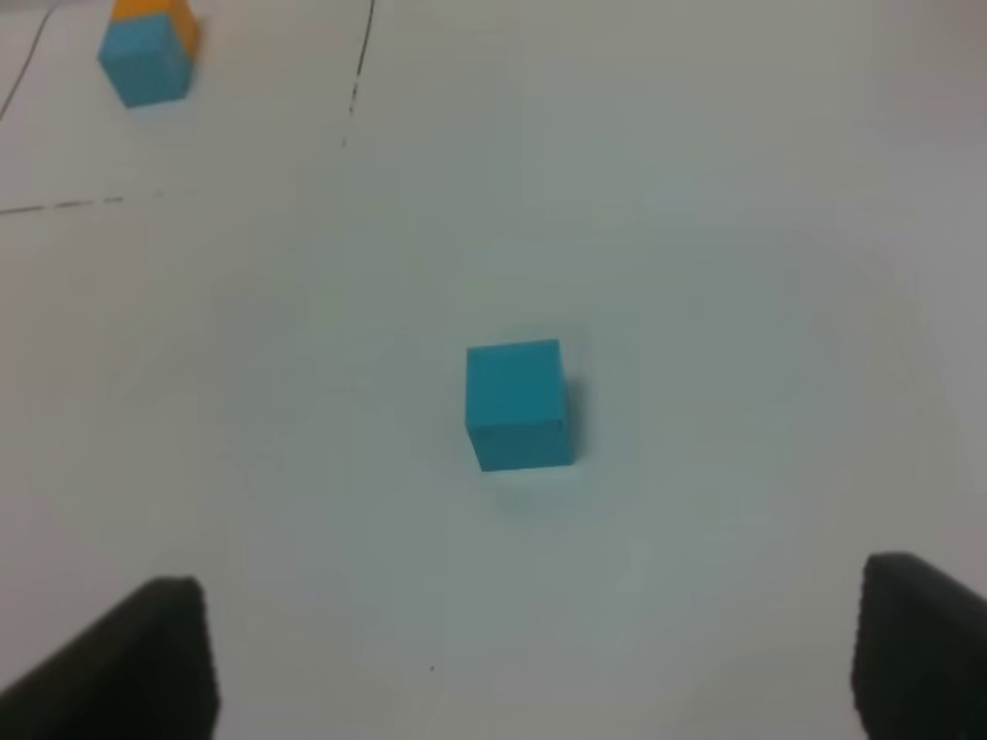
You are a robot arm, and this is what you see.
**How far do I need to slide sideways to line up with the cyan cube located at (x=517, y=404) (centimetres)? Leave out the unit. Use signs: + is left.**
-1.4

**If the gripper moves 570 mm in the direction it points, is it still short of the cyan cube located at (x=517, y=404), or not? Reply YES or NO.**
NO.

